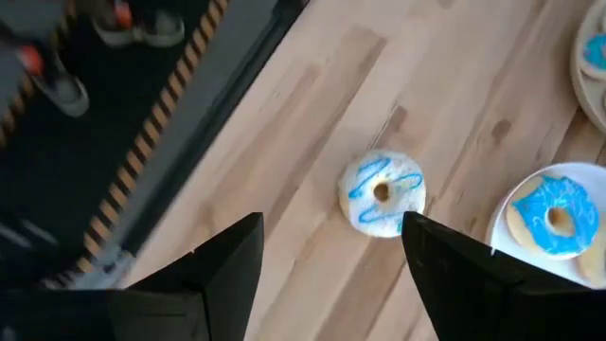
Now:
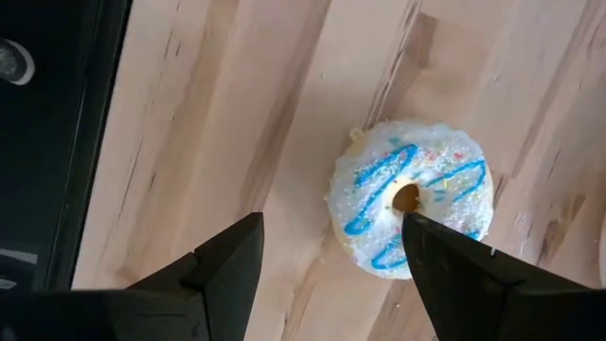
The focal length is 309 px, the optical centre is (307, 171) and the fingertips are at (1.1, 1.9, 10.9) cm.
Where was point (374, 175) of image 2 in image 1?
[367, 169]
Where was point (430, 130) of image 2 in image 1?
[398, 154]
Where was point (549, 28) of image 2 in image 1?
[459, 127]
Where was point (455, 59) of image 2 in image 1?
[413, 130]
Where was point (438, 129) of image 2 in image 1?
[402, 155]
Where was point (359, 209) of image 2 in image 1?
[357, 185]
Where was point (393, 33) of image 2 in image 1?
[384, 111]
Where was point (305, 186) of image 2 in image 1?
[327, 176]
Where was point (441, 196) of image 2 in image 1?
[399, 189]
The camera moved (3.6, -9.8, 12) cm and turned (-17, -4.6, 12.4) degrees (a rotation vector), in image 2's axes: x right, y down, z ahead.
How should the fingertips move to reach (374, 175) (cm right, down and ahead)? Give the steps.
Match in image 1: (367, 169)
Lens distortion: small
With the camera's turn undone = (367, 169) rotated by (17, 4.6, -12.4) degrees = (385, 57)
Disparity in y = 57 − 175 = -118 px
Pixels from centre = 57 − 171 = -114 px
Depth = (focal length × move down − pixels from centre × move ahead) ÷ disparity = (309 × (-9.8) − (-114) × 12) ÷ (-118) = (-3028.2 − (-1368)) ÷ (-118) = -1660.2 ÷ (-118) = 14.1 cm
Right of the camera = (x − centre x) × depth ÷ focal length = (374 − 307) × 14.1 ÷ 309 = 3.1 cm
Down from the camera = (y − centre y) × depth ÷ focal length = (175 − 171) × 14.1 ÷ 309 = 0.2 cm
From the fingertips = (right, down, depth) − fingertips = (3.1, 0.2, 14.1) − (1.1, 1.9, 10.9) = (2.0, -1.7, 3.2) cm
If I closed now, would that point be between the fingertips? no
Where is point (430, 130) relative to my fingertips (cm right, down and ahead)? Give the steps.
Match in image 1: (398, 154)
Lens distortion: small
With the camera's turn undone = (398, 154) rotated by (17, 4.6, -12.4) degrees = (417, 32)
Disparity in y = 32 − 130 = -98 px
Pixels from centre = 32 − 171 = -139 px
Depth = (focal length × move down − pixels from centre × move ahead) ÷ disparity = (309 × (-9.8) − (-139) × 12) ÷ (-98) = (-3028.2 − (-1668)) ÷ (-98) = -1360.2 ÷ (-98) = 13.9 cm
Right of the camera = (x − centre x) × depth ÷ focal length = (430 − 307) × 13.9 ÷ 309 = 5.5 cm
Down from the camera = (y − centre y) × depth ÷ focal length = (130 − 171) × 13.9 ÷ 309 = -1.8 cm
From the fingertips = (right, down, depth) − fingertips = (5.5, -1.8, 13.9) − (1.1, 1.9, 10.9) = (4.4, -3.7, 3.0) cm
If I closed now, would that point be between the fingertips? no
